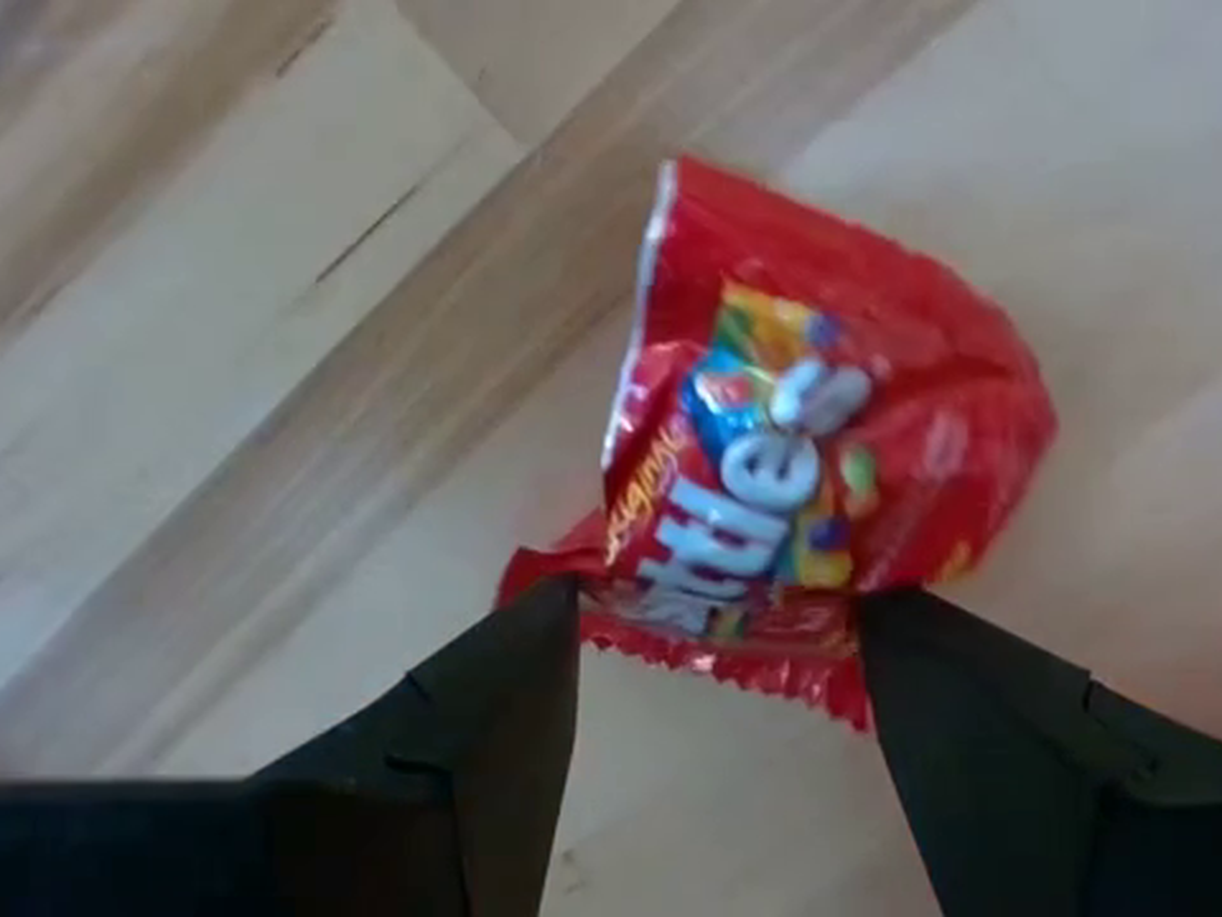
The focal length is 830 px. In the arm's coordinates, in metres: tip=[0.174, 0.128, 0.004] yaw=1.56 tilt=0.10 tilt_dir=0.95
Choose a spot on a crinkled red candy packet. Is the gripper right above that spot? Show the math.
Crinkled red candy packet: pixel (831, 429)
Spot straight below the gripper: (725, 610)
Offset right in the image ≈ 0.008 m
Offset up in the image ≈ 0.031 m
Image right, in the arm's axes = (cos(yaw), sin(yaw)) = (cos(1.56), sin(1.56)) = (0.011, 1.000)
Image up, in the arm's axes = (-sin(yaw), cos(yaw)) = (-1.000, 0.011)
Move = offset right * image right + offset up * image up = 0.008 * (0.011, 1.000) + 0.031 * (-1.000, 0.011) = (-0.031, 0.008) m
Goal = tip + move = (0.174, 0.128) + (-0.031, 0.008) = (0.143, 0.136) m
Length of the move = sqrt((-0.031)^2 + 0.008^2) = 0.032 m
Lined up (within 0.02 m)? 0.032 >= 0.02, so no
